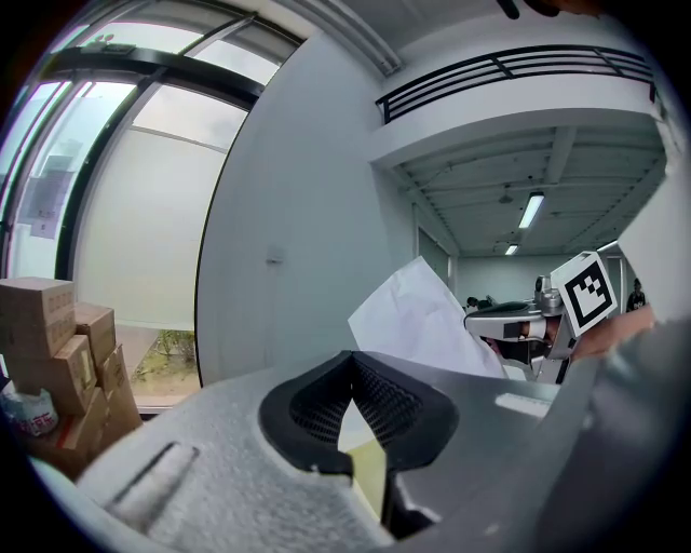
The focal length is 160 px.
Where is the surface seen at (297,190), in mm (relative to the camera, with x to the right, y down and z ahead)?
(-316, -532, 949)

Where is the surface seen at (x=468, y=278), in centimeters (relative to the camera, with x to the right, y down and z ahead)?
(382.0, 13.2, 446.9)

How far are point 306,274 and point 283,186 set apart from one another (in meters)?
0.57

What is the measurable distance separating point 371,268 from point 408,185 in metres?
1.34

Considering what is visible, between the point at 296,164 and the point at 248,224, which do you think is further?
the point at 296,164

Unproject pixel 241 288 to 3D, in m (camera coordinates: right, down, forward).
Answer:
(-0.531, 0.075, 0.733)

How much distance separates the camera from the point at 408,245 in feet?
6.97

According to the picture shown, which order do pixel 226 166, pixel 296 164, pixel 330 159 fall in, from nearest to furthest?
pixel 226 166 < pixel 296 164 < pixel 330 159

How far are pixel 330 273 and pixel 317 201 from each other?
518 mm

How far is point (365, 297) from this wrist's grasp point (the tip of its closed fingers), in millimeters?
1341

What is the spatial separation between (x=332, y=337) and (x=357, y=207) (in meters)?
1.09

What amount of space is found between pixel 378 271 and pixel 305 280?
81.3 cm

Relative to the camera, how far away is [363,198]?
1.42 m

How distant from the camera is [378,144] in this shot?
143.7 centimetres

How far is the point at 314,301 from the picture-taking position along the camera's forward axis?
105.5 cm

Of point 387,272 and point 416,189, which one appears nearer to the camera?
point 387,272

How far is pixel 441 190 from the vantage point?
2150 millimetres

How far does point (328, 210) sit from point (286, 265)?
51.7 centimetres

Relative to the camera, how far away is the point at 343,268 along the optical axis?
49.08 inches

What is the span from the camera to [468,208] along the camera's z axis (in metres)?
2.46

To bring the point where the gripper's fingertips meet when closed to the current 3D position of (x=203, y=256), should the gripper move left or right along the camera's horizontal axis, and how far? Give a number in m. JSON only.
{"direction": "left", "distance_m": 0.660}

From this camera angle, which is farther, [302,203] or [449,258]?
[449,258]

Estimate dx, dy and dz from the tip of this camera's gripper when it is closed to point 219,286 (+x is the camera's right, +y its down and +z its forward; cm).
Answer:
(-61.1, 0.7, 54.6)

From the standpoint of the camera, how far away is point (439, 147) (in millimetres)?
1137

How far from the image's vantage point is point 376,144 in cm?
145.2

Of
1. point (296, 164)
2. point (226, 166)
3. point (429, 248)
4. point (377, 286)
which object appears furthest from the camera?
point (429, 248)

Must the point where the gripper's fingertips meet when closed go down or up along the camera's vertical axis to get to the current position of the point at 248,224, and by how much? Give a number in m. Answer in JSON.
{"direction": "up", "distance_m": 0.313}
